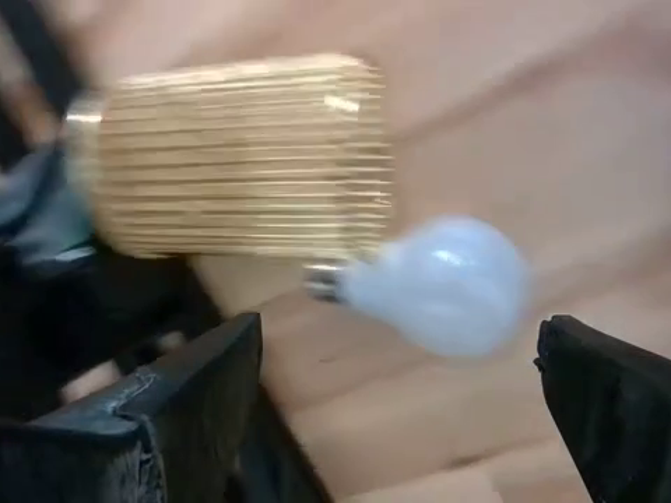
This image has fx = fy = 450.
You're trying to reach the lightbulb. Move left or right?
right
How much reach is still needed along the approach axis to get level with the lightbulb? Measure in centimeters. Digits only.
9.3
